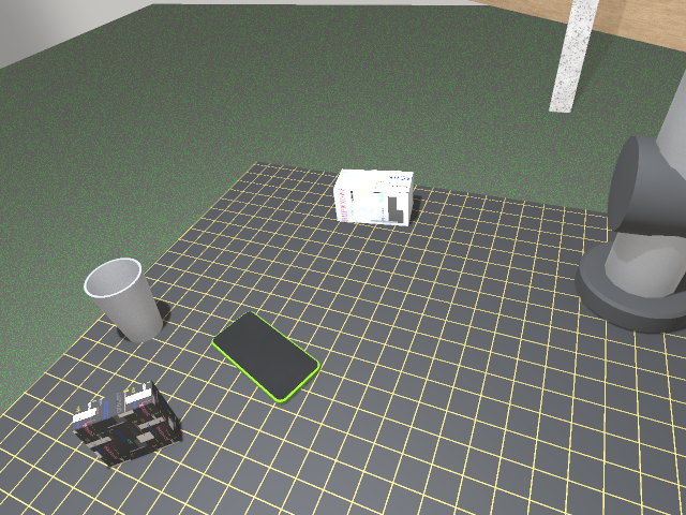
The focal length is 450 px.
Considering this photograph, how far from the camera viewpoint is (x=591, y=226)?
72.4 centimetres

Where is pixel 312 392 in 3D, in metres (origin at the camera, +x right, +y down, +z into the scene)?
(-0.037, 0.165, 0.553)

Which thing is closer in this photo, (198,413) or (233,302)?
(198,413)

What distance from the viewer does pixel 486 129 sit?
2452 mm

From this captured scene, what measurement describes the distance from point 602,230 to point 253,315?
55.9 cm

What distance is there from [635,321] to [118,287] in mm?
679

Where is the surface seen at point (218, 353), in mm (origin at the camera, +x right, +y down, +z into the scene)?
(-169, 130, 610)

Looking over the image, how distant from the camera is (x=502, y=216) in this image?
30.12 inches

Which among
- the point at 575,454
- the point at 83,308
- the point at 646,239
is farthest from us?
the point at 83,308

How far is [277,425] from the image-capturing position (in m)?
0.526

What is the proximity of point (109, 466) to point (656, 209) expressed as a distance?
654mm

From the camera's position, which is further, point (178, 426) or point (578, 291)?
point (578, 291)

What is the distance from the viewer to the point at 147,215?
2160 mm

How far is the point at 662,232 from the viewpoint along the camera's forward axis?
0.494m

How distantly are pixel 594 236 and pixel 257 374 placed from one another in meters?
0.550

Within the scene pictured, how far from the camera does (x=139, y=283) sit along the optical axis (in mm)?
583

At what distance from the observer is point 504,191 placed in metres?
2.024
